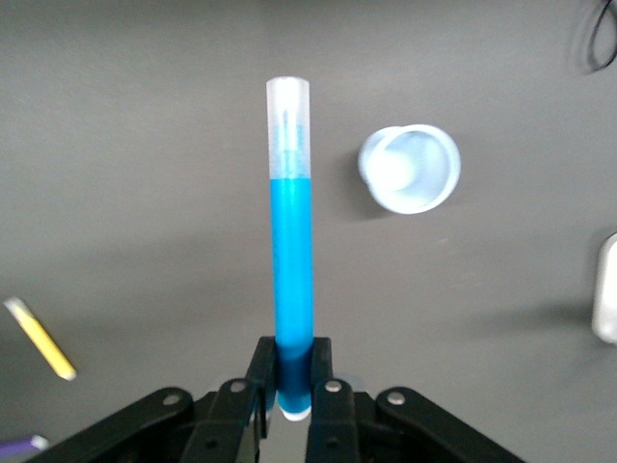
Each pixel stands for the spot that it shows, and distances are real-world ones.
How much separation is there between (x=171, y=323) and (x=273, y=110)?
0.460 m

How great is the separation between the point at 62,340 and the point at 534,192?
0.682 m

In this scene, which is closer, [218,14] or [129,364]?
[218,14]

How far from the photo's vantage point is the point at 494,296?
21.09 inches

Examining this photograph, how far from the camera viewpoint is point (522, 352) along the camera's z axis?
565 mm

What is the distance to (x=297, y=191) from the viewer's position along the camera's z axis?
0.136 m

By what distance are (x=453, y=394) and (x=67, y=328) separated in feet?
1.903

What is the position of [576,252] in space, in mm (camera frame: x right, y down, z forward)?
(374, 27, 522)

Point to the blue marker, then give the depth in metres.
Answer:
(290, 232), 0.136 metres

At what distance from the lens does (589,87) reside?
459 millimetres

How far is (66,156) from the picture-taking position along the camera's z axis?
17.82 inches

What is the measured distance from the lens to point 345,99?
449 millimetres

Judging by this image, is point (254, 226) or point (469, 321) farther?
point (469, 321)

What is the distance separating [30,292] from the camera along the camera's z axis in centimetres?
49.9

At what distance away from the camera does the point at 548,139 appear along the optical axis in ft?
1.558

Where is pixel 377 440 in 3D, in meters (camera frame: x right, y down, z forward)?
(0.019, 0.060, 0.106)

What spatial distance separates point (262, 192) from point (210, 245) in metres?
0.100

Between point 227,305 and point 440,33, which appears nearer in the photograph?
point 440,33
